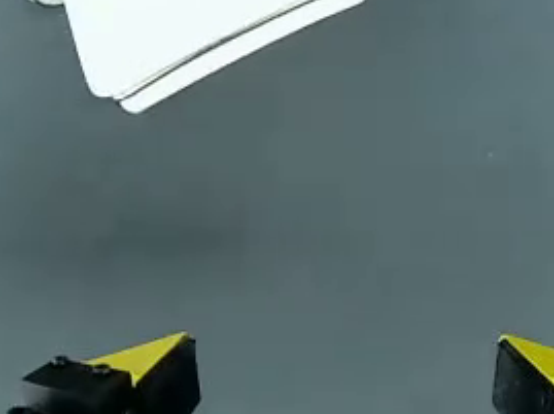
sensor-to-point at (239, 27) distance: 240 mm
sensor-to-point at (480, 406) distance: 331 mm
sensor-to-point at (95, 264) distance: 323 mm
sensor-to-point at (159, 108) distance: 312 mm
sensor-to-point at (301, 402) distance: 331 mm
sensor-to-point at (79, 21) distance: 242 mm
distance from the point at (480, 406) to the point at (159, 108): 368 mm
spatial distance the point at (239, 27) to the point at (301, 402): 281 mm
